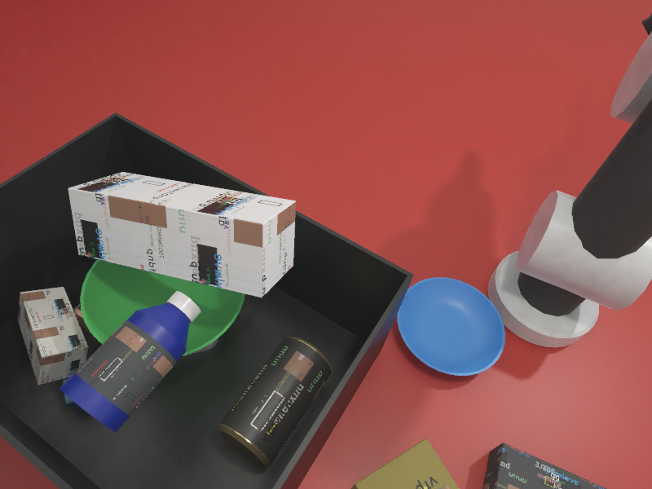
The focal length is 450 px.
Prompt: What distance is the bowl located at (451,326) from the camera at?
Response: 594 mm, roughly.

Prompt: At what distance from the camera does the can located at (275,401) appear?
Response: Roughly 453 mm.

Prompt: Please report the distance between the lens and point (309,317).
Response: 586 mm.

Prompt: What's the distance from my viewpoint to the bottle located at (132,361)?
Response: Depth: 366 mm.

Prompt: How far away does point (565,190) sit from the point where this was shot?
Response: Estimated at 776 mm.

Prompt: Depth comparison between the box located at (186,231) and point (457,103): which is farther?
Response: Point (457,103), by depth.

